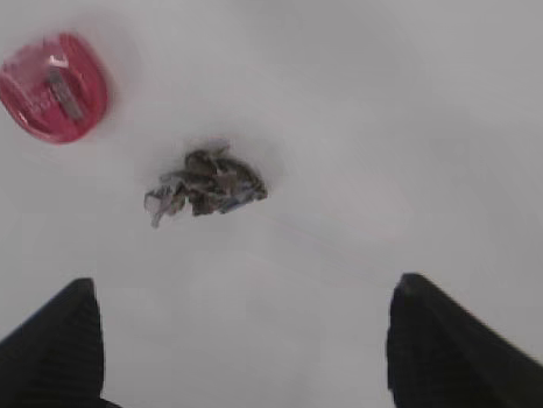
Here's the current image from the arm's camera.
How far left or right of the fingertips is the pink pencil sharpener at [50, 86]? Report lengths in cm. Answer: left 7.1
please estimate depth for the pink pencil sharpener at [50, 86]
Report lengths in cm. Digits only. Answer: 21.9
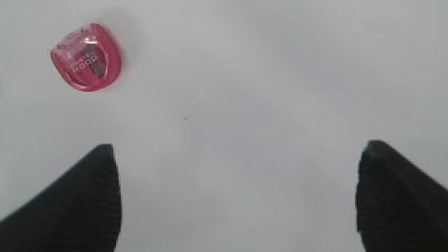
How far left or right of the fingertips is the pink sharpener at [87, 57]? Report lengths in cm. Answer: left 9.1
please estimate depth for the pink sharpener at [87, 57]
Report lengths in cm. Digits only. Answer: 28.7
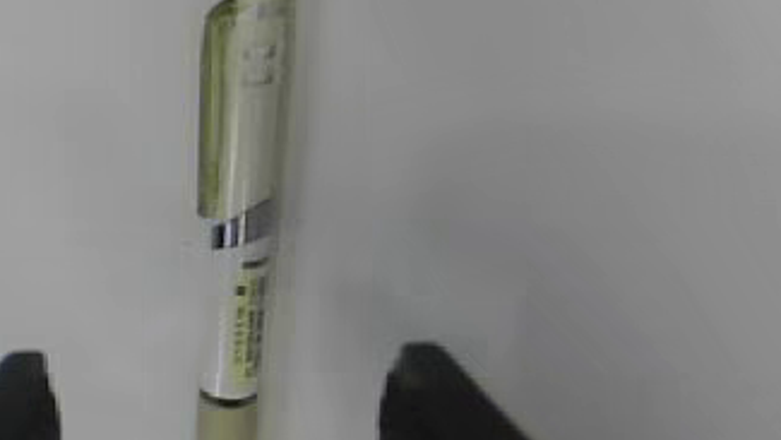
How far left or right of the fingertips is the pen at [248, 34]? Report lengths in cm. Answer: right 0.9
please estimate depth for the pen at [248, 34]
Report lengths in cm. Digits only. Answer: 21.2
